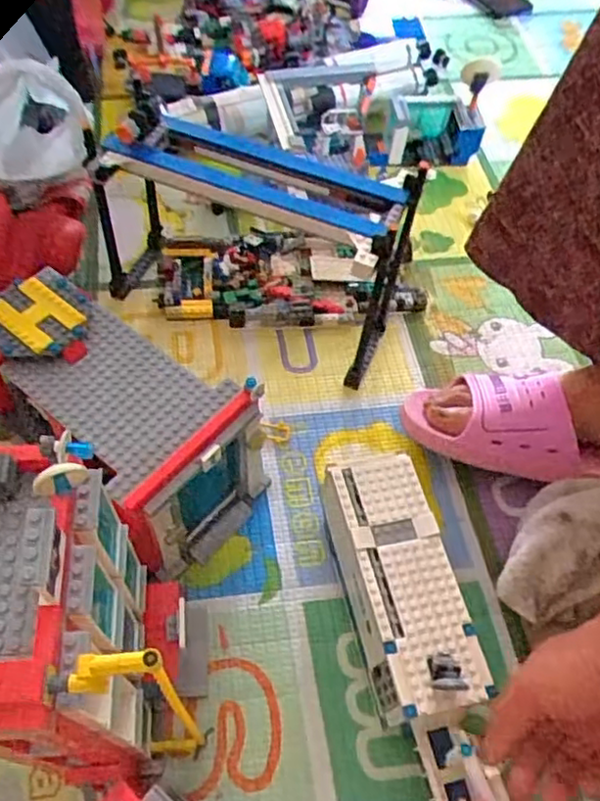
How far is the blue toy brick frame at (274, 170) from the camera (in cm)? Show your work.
Opposite edges: (108, 135), (388, 228)
Physical span ~ 24.9 cm
Apparent span = sqrt((388 - 108)**2 + (228 - 135)**2) = 295 px
Focal length ~ 660 px
Distance from the camera = focal length * physical span / apparent span = 660 * 24.9 / 295 = 55.7 cm
